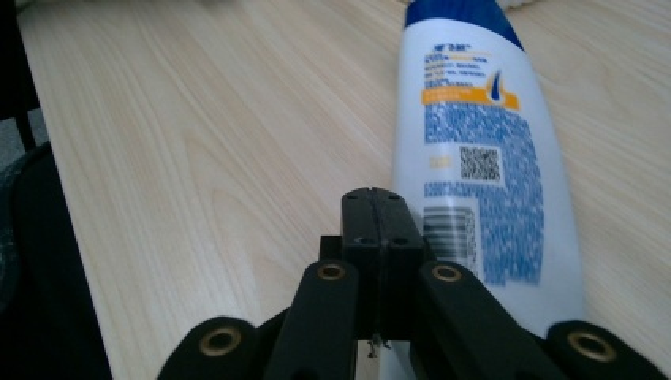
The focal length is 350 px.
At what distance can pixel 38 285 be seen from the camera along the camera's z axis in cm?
22.5

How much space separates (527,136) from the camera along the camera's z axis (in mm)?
120

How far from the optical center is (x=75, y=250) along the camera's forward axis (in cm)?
22.5

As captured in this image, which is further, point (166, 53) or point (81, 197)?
point (166, 53)

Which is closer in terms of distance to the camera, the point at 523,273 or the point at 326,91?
the point at 523,273

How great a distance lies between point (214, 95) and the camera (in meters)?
0.200

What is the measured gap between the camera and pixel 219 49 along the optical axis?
221mm

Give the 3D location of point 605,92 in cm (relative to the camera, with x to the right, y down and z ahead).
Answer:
(12.5, -4.5, 15.8)

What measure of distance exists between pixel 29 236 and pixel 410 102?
0.860 feet

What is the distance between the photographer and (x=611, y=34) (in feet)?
0.570

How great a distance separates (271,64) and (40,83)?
16.8 centimetres

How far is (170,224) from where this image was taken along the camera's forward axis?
0.532ft

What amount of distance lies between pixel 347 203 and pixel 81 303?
21.5 centimetres

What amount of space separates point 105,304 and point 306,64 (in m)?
0.157

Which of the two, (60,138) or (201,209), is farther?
(60,138)

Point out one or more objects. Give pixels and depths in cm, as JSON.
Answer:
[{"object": "bottle", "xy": [483, 167], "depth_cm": 11.3}]

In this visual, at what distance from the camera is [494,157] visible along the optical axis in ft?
0.376

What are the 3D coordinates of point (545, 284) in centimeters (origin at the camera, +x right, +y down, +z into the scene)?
(6.5, 2.9, 10.6)
